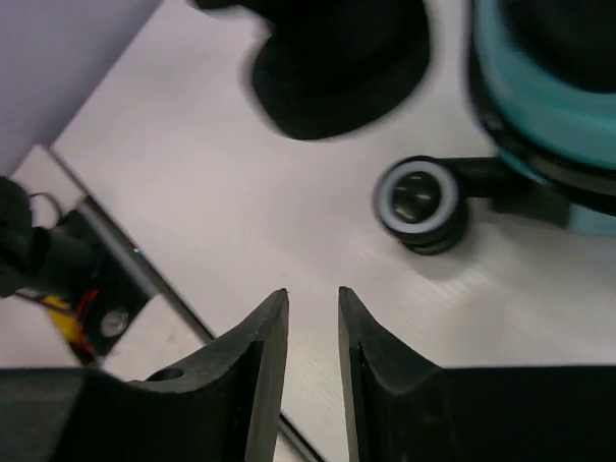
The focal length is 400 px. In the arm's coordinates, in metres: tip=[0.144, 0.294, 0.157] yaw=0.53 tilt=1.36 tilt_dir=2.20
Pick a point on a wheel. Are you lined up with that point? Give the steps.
Wheel: at (421, 203)
Where the gripper would land, going straight down: (410, 359)
Offset right in the image ≈ 0.029 m
Offset up in the image ≈ 0.079 m
Image right, in the arm's axes = (cos(yaw), sin(yaw)) = (cos(0.53), sin(0.53)) = (0.863, 0.506)
Image up, in the arm's axes = (-sin(yaw), cos(yaw)) = (-0.506, 0.863)
Move = offset right × image right + offset up × image up = 0.029 × (0.863, 0.506) + 0.079 × (-0.506, 0.863) = (-0.015, 0.083) m
New position = tip + move = (0.144, 0.294) + (-0.015, 0.083) = (0.129, 0.377) m
Distance to move = √((-0.015)² + 0.083²) = 0.084 m
Lined up (within 0.02 m)? 0.084 ≥ 0.02, so no
